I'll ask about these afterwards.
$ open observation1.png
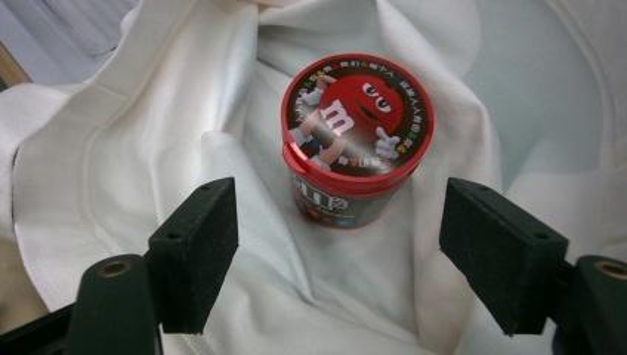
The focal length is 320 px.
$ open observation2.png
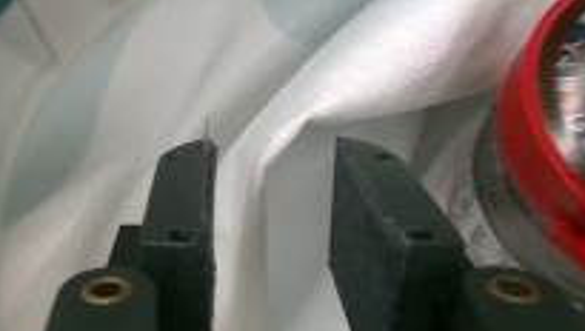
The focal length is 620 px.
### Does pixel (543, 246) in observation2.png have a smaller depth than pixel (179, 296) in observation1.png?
No

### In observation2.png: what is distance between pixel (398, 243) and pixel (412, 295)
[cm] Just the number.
0.6

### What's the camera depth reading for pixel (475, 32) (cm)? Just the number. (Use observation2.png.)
14.6

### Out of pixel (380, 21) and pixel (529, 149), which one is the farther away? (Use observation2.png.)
pixel (380, 21)

